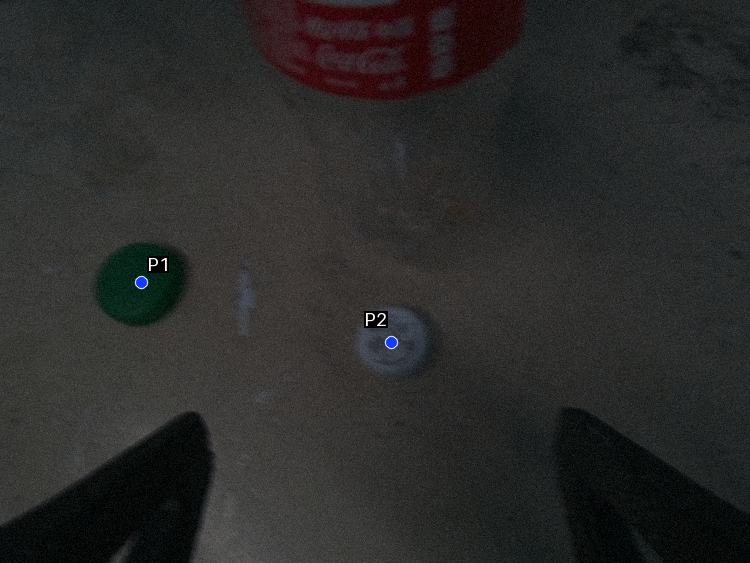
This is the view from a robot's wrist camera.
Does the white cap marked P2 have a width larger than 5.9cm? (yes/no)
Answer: No
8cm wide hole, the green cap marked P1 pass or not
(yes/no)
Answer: Yes
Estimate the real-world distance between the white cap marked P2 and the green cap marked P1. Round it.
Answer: Roughly 12cm
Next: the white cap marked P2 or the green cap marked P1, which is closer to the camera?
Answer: The white cap
